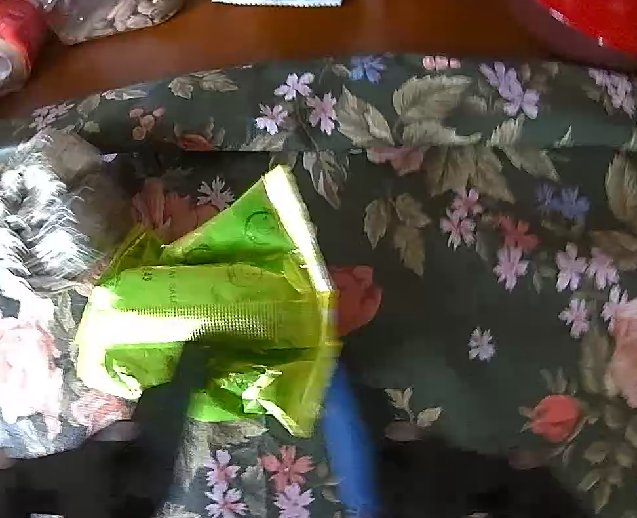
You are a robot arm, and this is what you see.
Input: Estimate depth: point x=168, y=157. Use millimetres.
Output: 152 millimetres.
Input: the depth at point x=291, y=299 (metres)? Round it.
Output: Somewhere near 0.11 metres.
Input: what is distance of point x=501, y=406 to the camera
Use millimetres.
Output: About 116 millimetres from the camera.
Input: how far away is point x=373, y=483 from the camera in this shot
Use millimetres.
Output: The camera is 66 millimetres from point x=373, y=483.
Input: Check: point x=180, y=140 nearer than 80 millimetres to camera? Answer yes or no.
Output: No.
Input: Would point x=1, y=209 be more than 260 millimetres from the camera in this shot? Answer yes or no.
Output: No.
